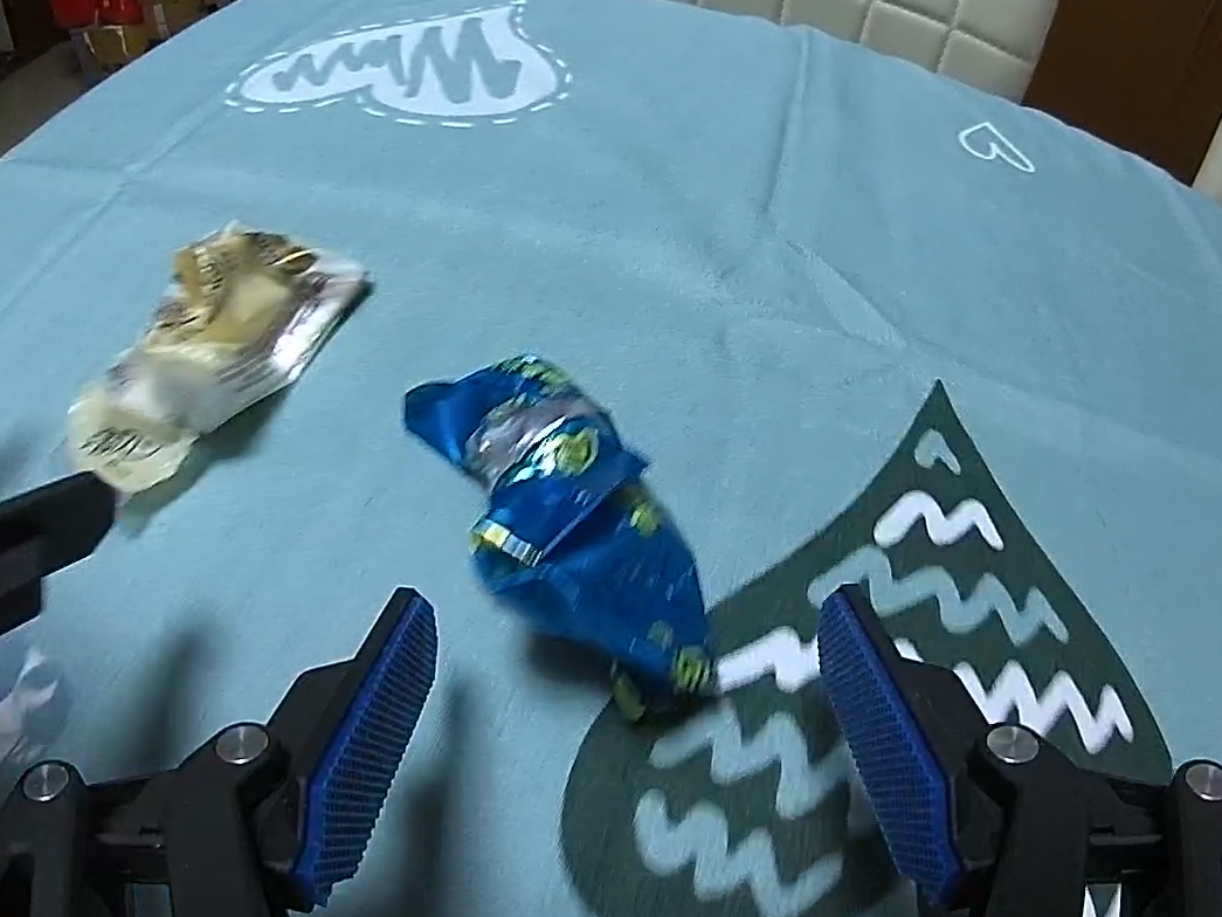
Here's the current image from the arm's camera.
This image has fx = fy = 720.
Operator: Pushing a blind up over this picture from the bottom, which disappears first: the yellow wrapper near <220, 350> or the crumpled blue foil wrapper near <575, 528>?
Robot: The crumpled blue foil wrapper
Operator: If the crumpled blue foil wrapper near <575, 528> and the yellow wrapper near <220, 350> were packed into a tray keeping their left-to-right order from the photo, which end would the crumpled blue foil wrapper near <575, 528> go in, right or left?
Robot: Right
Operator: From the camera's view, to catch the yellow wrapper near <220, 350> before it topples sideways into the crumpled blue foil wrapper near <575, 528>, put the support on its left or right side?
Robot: Right
